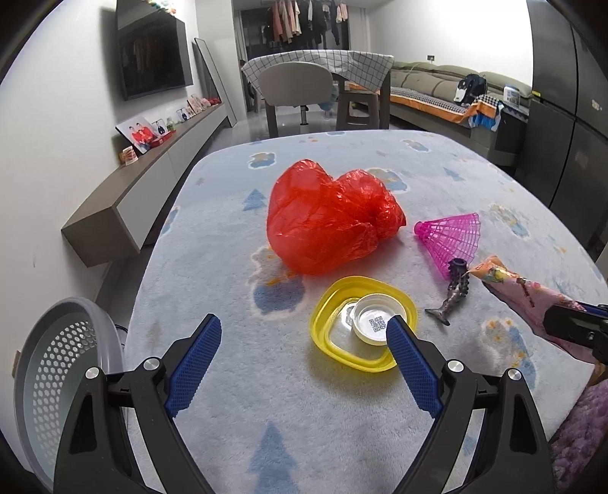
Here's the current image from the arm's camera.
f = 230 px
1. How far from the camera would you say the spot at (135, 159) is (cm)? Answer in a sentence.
Looking through the camera, the spot at (135, 159) is about 85.4 cm away.
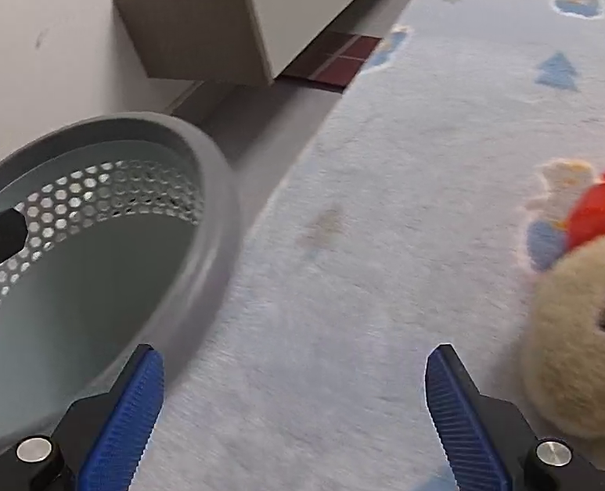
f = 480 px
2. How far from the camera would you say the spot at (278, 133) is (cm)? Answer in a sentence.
Looking through the camera, the spot at (278, 133) is about 104.9 cm away.
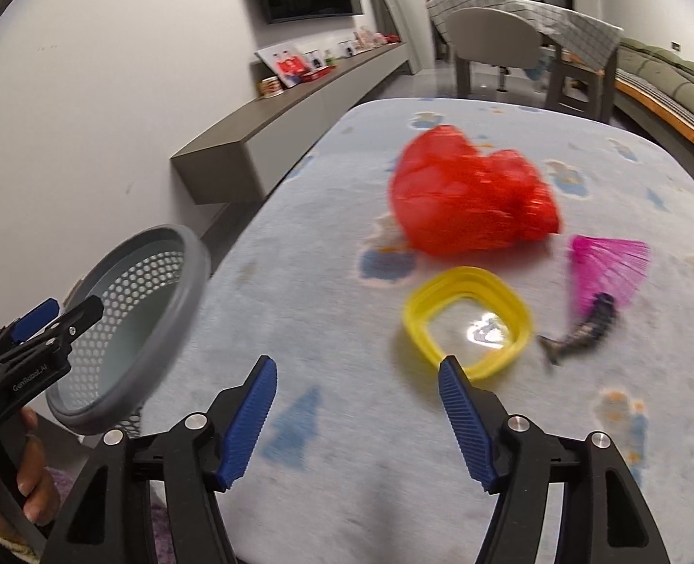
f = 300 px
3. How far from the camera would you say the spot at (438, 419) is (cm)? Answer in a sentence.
Looking through the camera, the spot at (438, 419) is about 15.0 cm away.
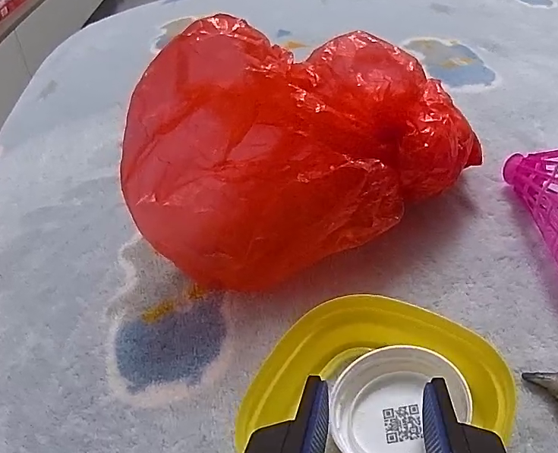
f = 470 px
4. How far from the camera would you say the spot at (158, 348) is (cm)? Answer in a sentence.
Looking through the camera, the spot at (158, 348) is about 16.5 cm away.
